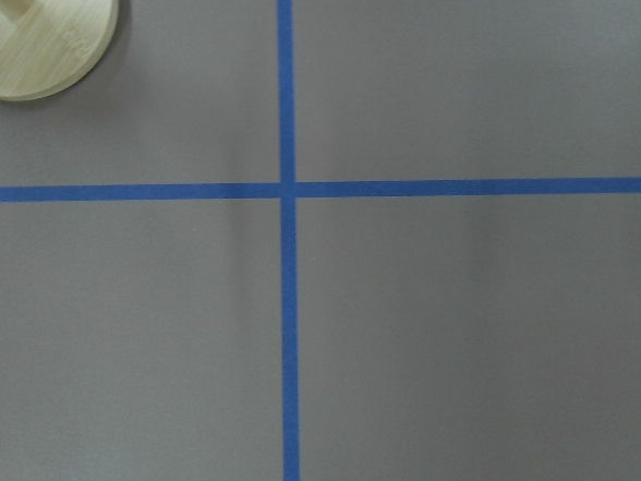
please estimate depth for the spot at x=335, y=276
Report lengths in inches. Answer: 12.4 inches
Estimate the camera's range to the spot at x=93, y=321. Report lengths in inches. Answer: 12.5 inches
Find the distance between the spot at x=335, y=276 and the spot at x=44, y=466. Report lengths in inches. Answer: 8.5 inches
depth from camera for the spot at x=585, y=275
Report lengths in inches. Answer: 12.3 inches
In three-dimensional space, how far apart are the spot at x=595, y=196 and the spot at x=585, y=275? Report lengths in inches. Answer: 1.9 inches
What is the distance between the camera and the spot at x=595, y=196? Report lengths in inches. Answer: 12.4 inches
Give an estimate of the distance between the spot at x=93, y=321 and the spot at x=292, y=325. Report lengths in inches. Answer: 4.9 inches
